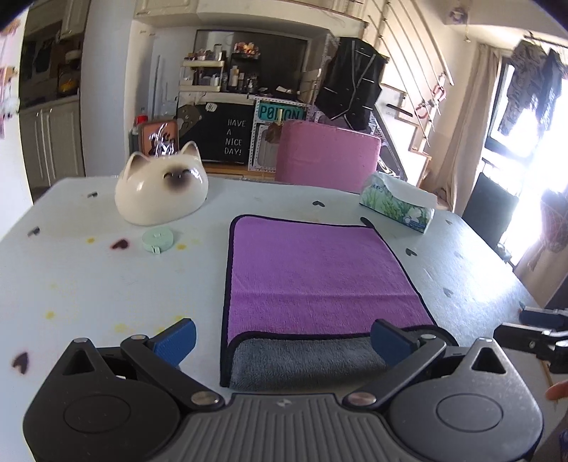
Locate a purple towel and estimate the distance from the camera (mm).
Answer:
[315, 273], 370 mm

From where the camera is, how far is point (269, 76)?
1.829 m

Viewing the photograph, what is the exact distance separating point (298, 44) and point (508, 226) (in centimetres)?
209.6

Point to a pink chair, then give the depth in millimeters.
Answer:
(327, 156), 1709 millimeters

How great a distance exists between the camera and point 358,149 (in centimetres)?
172.1

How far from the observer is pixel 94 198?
44.0 cm

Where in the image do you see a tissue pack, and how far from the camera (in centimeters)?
(397,206), 54.3 centimeters

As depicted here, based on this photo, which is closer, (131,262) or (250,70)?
(131,262)

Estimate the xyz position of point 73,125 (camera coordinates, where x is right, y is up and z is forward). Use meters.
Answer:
(-1.685, 1.075, 1.419)

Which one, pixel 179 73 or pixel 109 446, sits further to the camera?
pixel 179 73

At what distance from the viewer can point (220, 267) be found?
35.2 cm

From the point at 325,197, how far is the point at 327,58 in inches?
60.13

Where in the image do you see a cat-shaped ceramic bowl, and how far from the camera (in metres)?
(162,192), 0.374 metres

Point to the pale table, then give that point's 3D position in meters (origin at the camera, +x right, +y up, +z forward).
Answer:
[88, 284], at (-0.253, -0.033, 0.277)

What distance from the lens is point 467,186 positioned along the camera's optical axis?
2.229 meters

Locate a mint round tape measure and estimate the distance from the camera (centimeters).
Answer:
(158, 241), 35.6 centimeters

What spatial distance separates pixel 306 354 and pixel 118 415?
0.741 ft

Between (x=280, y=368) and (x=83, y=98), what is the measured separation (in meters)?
2.275

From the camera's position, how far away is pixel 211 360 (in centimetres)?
24.3

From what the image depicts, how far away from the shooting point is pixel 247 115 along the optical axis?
5.624ft

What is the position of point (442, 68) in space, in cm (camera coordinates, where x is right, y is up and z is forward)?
(134.7, 161.1, 148.9)

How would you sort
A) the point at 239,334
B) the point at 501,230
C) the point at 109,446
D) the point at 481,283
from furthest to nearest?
the point at 501,230, the point at 481,283, the point at 239,334, the point at 109,446

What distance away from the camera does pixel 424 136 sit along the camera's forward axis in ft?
6.210
